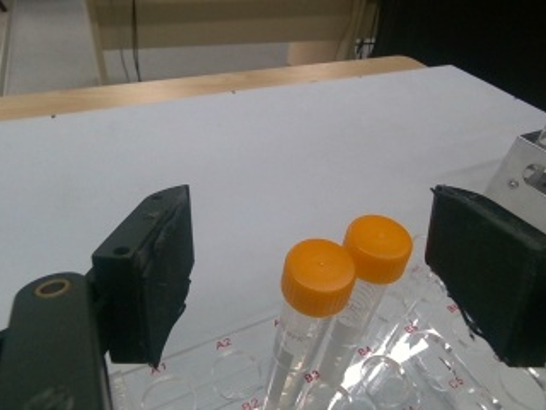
Query: Depth of the spot at 2,383 from the viewer (cm)?
Result: approx. 4.4 cm
Query: distance camera the spot at 198,286
[cm]
Result: approx. 24.1 cm
Query: Does the spot at 338,65 appear closer to the camera than the spot at 519,48 in this picture?
Result: yes
Query: Work out which of the spot at 483,386 and the spot at 282,154 is closer to the camera.
Result: the spot at 483,386
Query: Camera distance of the spot at 238,388 (cm)?
Result: approx. 19.3 cm
Query: What is the direct line distance between the spot at 338,65 and the spot at 2,383 (cm)?
Result: approx. 64.6 cm
